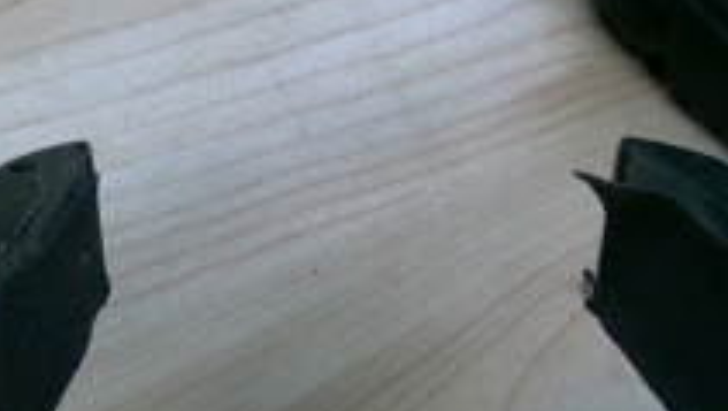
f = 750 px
- From where this photo was taken, how far away is the surface at [557, 18]?
A: 0.086 metres
B: 0.164 metres
C: 0.312 metres
- B: 0.164 metres
- Which object lies further away from the lens, the surface at [457, 395] or the surface at [636, 112]?
A: the surface at [457, 395]
B: the surface at [636, 112]
- B: the surface at [636, 112]
- how far away is the surface at [495, 32] from the camera in this shot
A: 0.160 metres
B: 0.111 metres
- A: 0.160 metres
